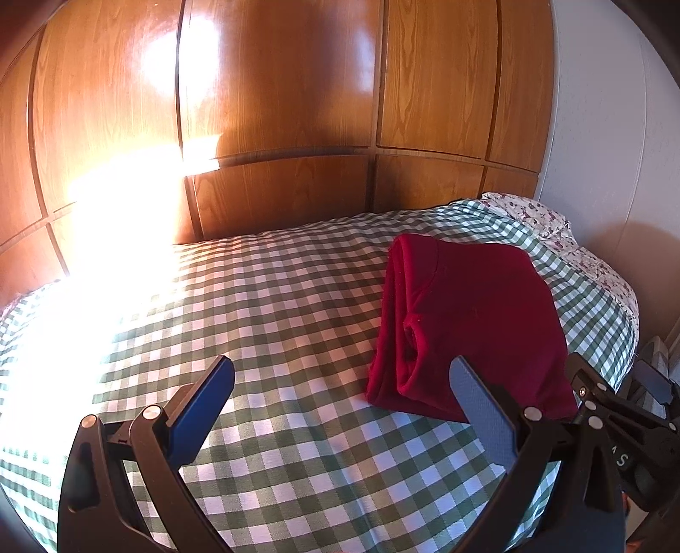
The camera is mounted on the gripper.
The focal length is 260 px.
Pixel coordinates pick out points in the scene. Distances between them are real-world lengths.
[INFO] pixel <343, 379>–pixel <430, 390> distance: 9cm
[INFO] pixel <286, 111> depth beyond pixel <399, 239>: 17cm
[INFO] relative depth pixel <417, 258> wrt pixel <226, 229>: -29cm
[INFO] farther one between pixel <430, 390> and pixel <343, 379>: Pixel <343, 379>
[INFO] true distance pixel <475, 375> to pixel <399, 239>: 19cm
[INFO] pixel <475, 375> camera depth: 8cm
